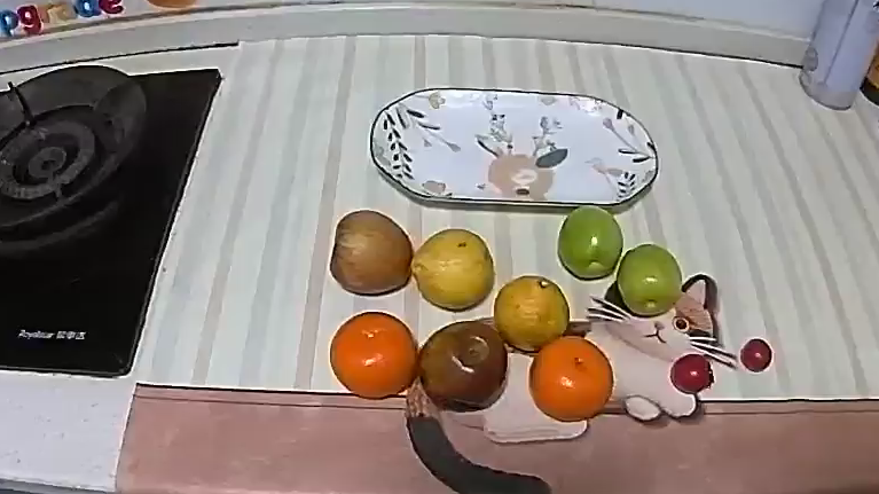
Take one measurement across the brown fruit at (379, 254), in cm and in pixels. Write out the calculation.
True size: about 6.5 cm
Endpoints: (332, 247), (411, 259)
Size in the image = sqrt((411 - 332)^2 + (259 - 247)^2) = 80 px
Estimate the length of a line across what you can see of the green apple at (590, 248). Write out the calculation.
True size: about 6.2 cm
Endpoints: (590, 205), (590, 279)
Size in the image = 279 - 205 = 74 px
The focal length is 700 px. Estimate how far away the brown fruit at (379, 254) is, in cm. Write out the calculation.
Depth = focal length * true size / size in the image = 700 * 6.5 / 80 = 56.9 cm
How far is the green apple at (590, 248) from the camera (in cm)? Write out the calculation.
Depth = focal length * true size / size in the image = 700 * 6.2 / 74 = 58.6 cm
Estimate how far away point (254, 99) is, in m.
0.75
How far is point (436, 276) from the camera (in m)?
0.54
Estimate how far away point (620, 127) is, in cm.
66.7
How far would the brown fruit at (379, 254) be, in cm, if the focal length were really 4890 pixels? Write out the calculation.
Depth = focal length * true size / size in the image = 4890 * 6.5 / 80 = 397.3 cm
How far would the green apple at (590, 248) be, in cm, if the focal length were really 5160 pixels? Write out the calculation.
Depth = focal length * true size / size in the image = 5160 * 6.2 / 74 = 432.3 cm
